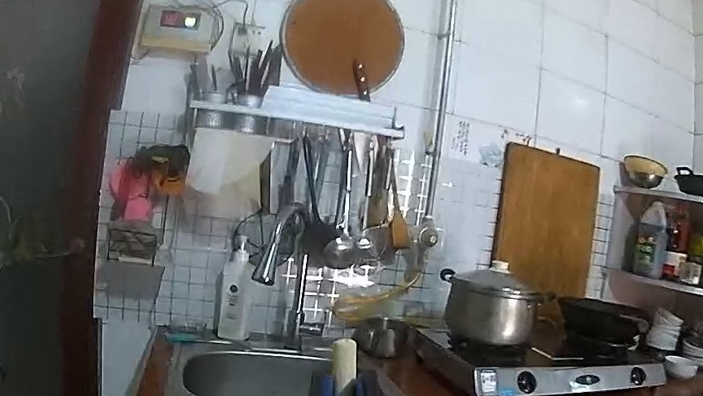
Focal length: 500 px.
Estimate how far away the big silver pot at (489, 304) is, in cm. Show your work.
True span: about 25.3 cm
Edges: (445, 309), (544, 300)
Apparent span = sqrt((544 - 445)^2 + (309 - 300)^2) = 99 px
Distance from the camera = focal length * true span / apparent span = 500 * 25.3 / 99 = 127.8 cm
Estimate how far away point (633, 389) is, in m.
1.258
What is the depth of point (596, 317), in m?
1.313
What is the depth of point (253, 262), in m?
1.359
